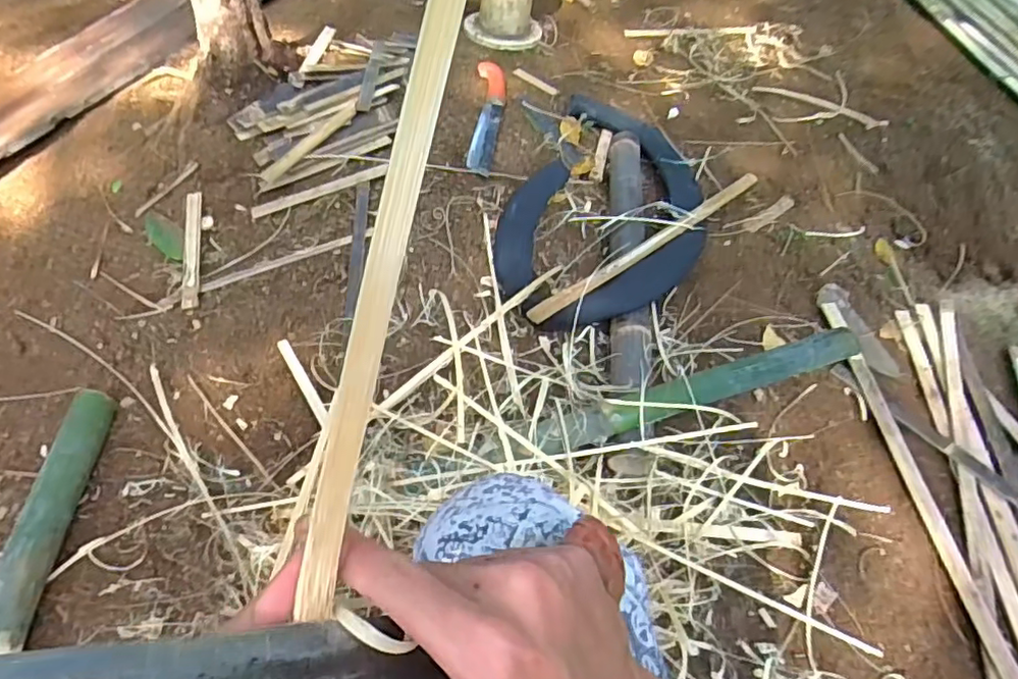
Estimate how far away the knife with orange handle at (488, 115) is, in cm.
133.5
